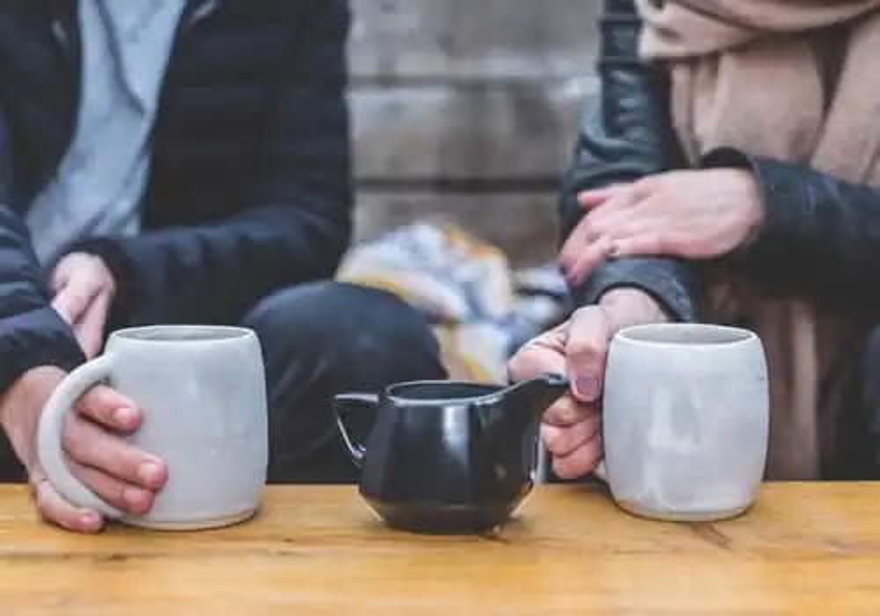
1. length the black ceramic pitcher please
0.4 ft
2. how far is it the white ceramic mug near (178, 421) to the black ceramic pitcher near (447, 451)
0.5 ft
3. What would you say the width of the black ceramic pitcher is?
0.3 ft
